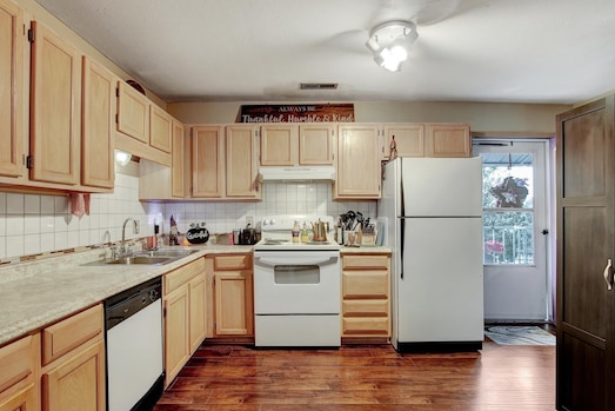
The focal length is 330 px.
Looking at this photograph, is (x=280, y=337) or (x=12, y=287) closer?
(x=12, y=287)

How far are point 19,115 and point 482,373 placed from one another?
10.9 feet

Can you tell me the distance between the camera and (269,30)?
7.60ft

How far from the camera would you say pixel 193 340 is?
2.73m

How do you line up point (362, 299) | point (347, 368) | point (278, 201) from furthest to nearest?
point (278, 201)
point (362, 299)
point (347, 368)

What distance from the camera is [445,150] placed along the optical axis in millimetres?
3523

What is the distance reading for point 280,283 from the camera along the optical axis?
3.06 metres

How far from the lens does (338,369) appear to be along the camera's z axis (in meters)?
2.64

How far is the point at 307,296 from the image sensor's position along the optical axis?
304 cm

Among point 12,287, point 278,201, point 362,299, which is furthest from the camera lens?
point 278,201

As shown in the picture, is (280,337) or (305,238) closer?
(280,337)

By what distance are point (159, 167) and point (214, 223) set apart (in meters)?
0.86

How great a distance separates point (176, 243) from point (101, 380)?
2160mm

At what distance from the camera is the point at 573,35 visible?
96.7 inches

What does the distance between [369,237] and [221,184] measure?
167 centimetres

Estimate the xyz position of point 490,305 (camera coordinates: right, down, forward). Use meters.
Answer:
(2.14, 1.18, 3.89)

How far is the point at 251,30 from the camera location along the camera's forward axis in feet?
7.61

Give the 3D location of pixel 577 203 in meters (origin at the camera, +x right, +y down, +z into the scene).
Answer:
(1.48, -0.01, 1.86)

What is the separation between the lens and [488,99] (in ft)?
12.2

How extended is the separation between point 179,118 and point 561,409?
13.3 feet

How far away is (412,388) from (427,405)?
232 mm

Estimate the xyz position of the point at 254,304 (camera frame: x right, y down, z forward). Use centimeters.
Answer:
(-50, 93, 307)

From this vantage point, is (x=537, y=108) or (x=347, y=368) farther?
(x=537, y=108)
